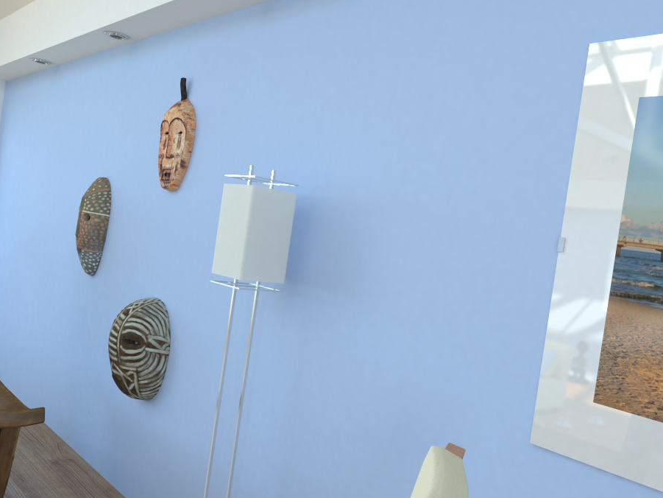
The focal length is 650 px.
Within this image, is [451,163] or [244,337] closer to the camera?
[451,163]

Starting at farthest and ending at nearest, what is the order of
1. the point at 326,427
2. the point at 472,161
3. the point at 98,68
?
the point at 98,68 → the point at 326,427 → the point at 472,161

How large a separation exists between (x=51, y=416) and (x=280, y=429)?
2.18 metres

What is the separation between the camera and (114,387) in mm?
3216

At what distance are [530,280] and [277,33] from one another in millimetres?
1437

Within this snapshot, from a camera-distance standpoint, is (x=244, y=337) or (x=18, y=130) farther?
(x=18, y=130)

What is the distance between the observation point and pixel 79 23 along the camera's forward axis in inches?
138

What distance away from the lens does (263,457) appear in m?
2.28

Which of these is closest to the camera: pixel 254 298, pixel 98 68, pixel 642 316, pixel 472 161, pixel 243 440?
pixel 642 316

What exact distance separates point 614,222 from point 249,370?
1.43m

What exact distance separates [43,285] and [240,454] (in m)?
2.33

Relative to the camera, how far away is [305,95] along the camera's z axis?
90.7 inches

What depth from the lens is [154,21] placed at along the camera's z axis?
3.04 m

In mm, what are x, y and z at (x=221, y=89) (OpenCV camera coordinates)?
(-458, -665, 2729)

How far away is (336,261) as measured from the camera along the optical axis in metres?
2.10

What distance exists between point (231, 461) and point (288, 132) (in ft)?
3.81

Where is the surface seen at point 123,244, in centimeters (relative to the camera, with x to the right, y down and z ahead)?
(-105, -2, 329)

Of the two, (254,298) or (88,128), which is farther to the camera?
(88,128)

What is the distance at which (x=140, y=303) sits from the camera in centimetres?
291

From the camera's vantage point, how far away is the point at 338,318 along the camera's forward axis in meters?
2.06

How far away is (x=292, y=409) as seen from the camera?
2.19 meters

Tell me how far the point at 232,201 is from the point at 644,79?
4.10 ft

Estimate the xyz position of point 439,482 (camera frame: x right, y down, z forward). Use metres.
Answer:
(0.16, 0.35, 0.98)
